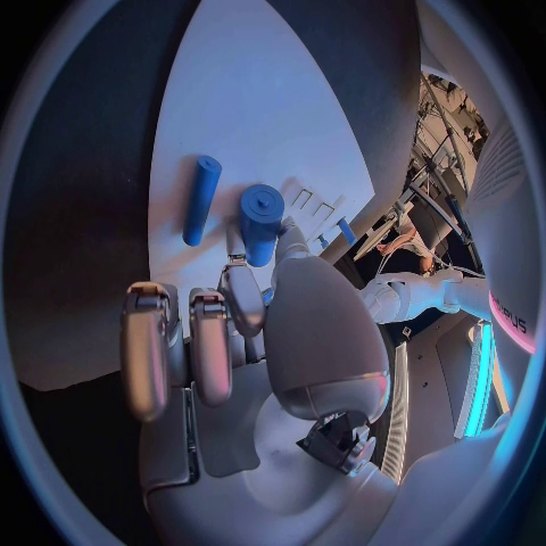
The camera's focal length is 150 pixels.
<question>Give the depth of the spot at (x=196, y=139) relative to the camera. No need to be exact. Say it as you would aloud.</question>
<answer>Sixty-five millimetres</answer>
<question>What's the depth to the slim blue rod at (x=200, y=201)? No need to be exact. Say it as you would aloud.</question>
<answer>Eighty millimetres</answer>
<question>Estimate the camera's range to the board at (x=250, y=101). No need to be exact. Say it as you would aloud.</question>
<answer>Sixty-four millimetres</answer>
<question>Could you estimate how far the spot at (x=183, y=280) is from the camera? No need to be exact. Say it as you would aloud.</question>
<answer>One hundred forty-eight millimetres</answer>
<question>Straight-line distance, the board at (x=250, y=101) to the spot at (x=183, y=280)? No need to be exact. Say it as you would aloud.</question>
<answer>One hundred forty-three millimetres</answer>
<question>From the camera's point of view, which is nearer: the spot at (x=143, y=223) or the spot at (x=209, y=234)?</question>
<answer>The spot at (x=143, y=223)</answer>
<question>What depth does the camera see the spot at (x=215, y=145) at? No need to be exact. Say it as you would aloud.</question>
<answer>Seventy-three millimetres</answer>
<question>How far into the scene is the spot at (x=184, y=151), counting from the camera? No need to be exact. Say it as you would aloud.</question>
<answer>Sixty-six millimetres</answer>
